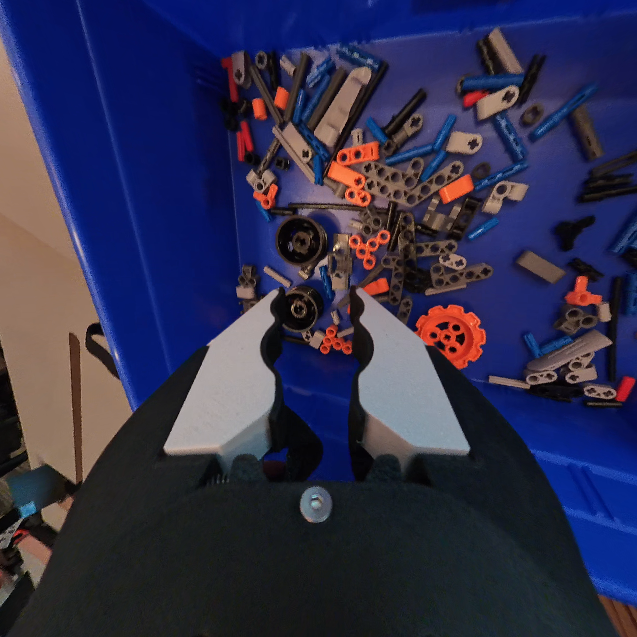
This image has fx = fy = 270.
Tell me how far into the scene the larger black hub located at [301, 241] sits, measured from the camera. A rough figure will do.
17 centimeters
What's nearer the camera in this picture, the orange gear located at [450, 336] or pixel [482, 396]?
pixel [482, 396]
What distance separates pixel [547, 202] from the camera? A rough figure will do.
14 centimeters
Tell me the distance from the viewpoint to the small black wheel hub located at [302, 308]. A rough figure will do.
19 centimeters
